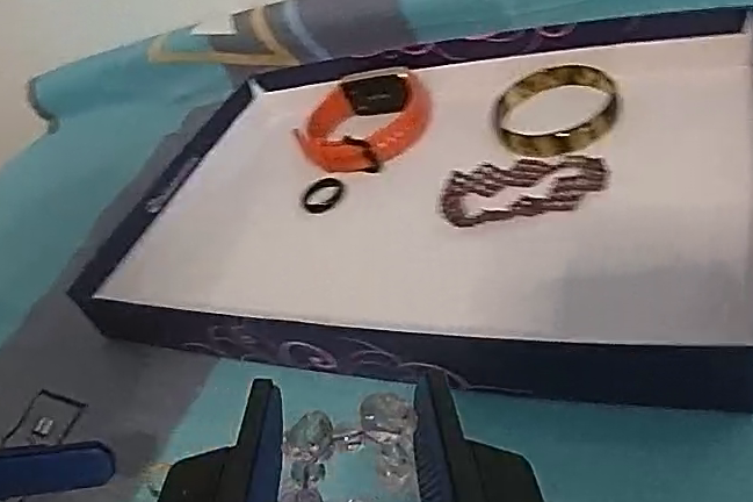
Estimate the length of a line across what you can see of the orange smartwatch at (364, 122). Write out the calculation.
Actual size: about 6.8 cm
Edges: (317, 165), (416, 77)
Apparent size = sqrt((416 - 317)^2 + (165 - 77)^2) = 132 px
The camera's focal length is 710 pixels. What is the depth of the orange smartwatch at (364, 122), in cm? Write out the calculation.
Distance = focal length * actual size / apparent size = 710 * 6.8 / 132 = 36.6 cm
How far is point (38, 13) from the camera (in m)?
0.630
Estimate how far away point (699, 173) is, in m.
0.253
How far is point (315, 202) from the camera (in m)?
0.347
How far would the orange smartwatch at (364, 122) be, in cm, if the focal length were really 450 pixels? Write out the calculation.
Distance = focal length * actual size / apparent size = 450 * 6.8 / 132 = 23.2 cm
